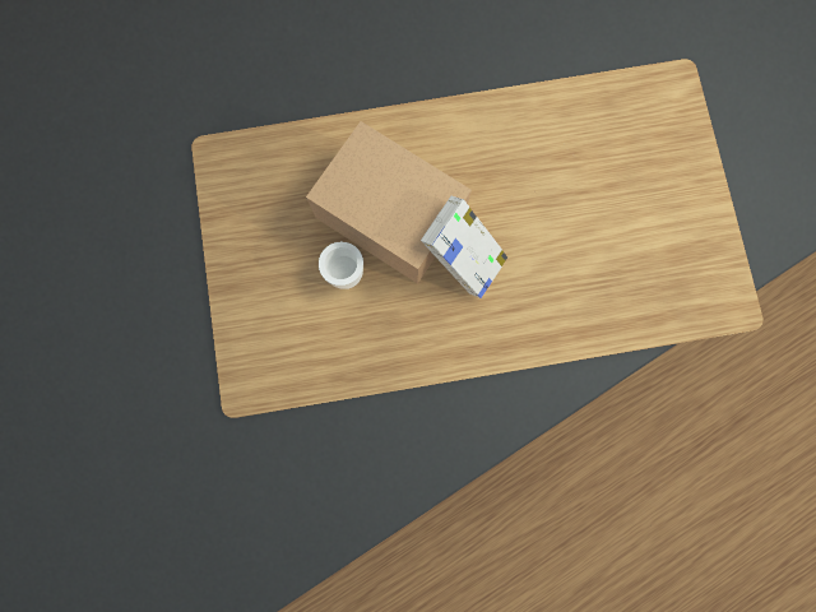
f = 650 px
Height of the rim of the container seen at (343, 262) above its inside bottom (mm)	21
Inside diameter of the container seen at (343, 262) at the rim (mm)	26
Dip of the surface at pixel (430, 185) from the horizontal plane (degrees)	0
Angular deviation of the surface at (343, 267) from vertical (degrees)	90
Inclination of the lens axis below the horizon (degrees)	80
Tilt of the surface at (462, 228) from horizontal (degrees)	53
